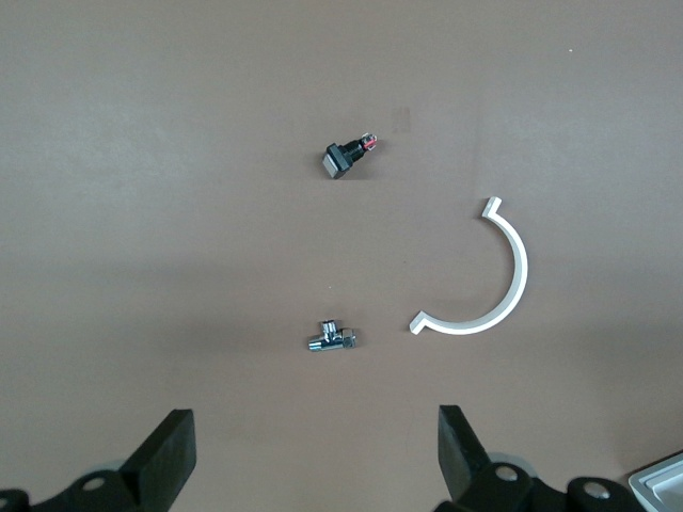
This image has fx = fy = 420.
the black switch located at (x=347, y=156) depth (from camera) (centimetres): 47.4
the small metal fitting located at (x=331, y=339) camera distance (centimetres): 52.6
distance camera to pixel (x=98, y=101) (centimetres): 50.8
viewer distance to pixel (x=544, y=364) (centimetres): 53.8
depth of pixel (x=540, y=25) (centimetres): 48.1
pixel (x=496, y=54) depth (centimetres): 48.7
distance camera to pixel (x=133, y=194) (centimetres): 52.3
